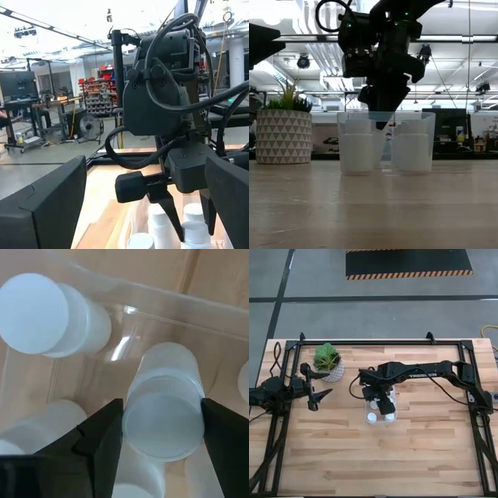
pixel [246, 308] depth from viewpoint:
16 cm
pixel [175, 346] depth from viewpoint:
15 cm
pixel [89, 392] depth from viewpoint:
18 cm
